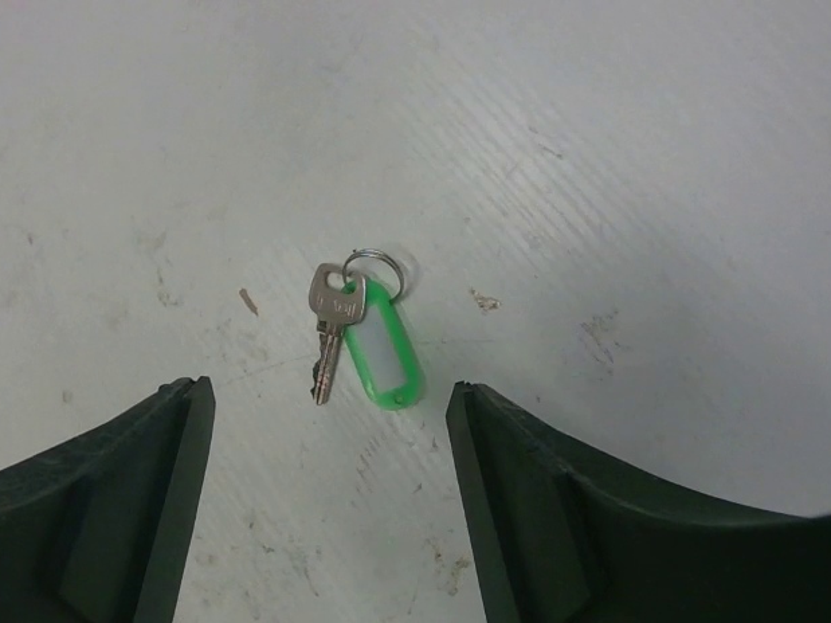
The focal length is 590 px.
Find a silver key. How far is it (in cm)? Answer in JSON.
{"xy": [338, 308], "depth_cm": 21.7}
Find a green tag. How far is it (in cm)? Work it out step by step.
Pixel: (379, 343)
Opposite edges: (352, 357), (406, 335)
Span in pixels = sqrt((406 - 352)^2 + (357 - 335)^2) = 58 px
Actual span ≈ 2.2 cm
Depth = focal length * actual span / span in pixels = 590 * 2.2 / 58 = 22.4 cm
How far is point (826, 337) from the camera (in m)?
0.162
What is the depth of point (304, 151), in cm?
22.0
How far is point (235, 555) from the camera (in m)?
0.244
